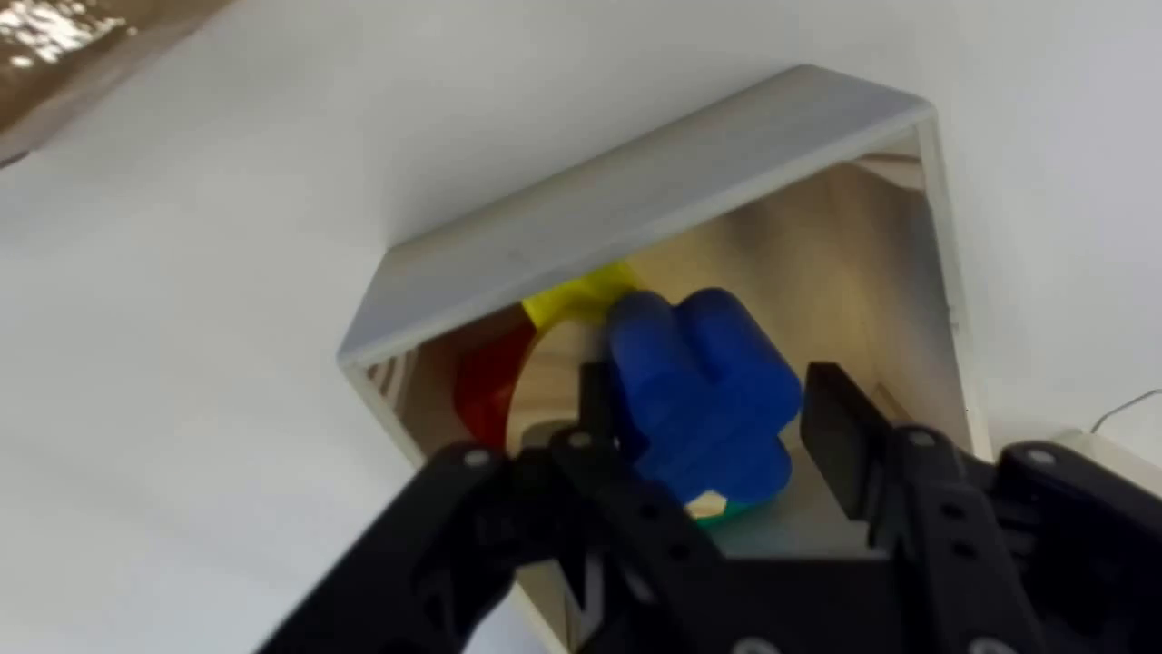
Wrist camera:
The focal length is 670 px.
From the lens, the wooden box seen at column 635, row 203 is about 14.7 centimeters away.
The blue flowery block seen at column 708, row 436 is roughly 3.8 centimeters across.
